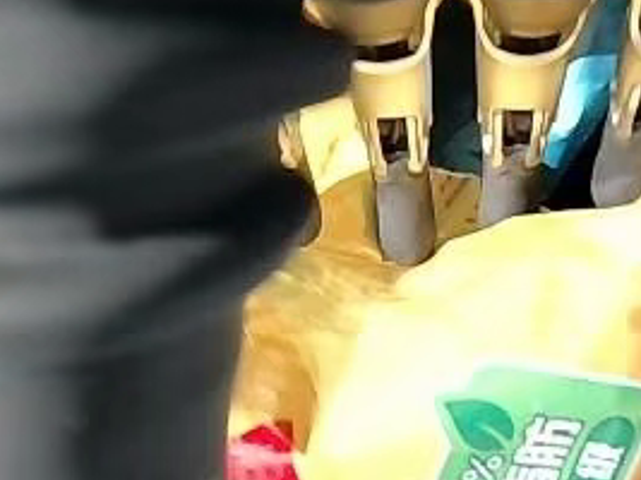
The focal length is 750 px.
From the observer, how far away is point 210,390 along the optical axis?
0.067 m

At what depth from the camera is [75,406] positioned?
61 millimetres

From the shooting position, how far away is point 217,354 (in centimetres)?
6.6

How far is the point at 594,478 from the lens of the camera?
111 millimetres

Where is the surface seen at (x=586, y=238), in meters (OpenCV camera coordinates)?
(0.039, 0.000, 0.112)

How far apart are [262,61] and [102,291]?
2.0 cm

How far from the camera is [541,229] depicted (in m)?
0.114

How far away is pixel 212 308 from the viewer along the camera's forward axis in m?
0.062

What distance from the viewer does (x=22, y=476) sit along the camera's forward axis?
6.2cm

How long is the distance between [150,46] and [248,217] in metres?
0.015

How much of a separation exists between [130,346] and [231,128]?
0.018 metres

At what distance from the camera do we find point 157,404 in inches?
2.50

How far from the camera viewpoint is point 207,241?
0.193 ft

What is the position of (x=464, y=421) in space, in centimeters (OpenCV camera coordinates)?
(2.1, 2.6, 10.8)

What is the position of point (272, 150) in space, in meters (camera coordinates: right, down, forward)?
(-0.004, -0.007, 0.062)
